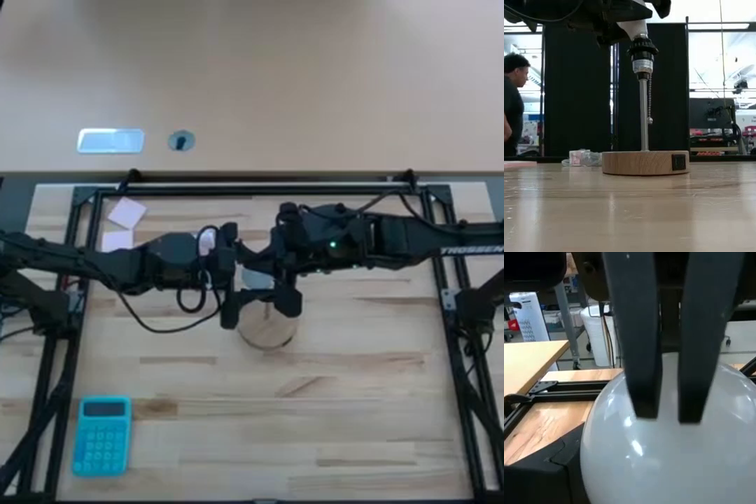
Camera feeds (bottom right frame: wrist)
How far away from the fingertips is the lightbulb near (682,441)? (in m) Just the number. 0.047
